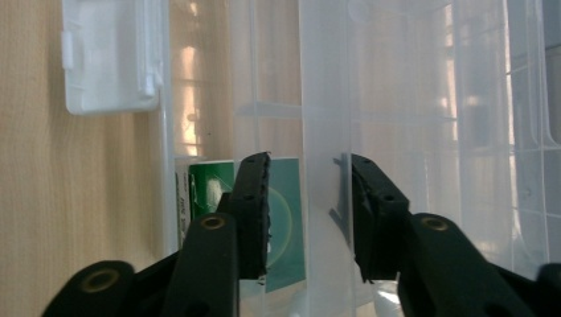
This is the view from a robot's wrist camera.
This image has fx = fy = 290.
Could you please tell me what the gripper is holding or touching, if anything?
The gripper's fingers are on either side of a clear plastic wall or edge, and seem to be gripping it or about to.

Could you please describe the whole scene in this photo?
A dark two-fingered gripper reaches in over clear plastic containers resting on a light wood-grain surface. A green item with a white edge can be seen near the left finger, partly behind clear plastic. A small translucent white plastic piece is in the upper left.

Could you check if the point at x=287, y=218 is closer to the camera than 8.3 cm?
No

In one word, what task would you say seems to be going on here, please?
Grasping

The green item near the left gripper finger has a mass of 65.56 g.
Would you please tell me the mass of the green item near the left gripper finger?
The green item's mass is 65.56 g.

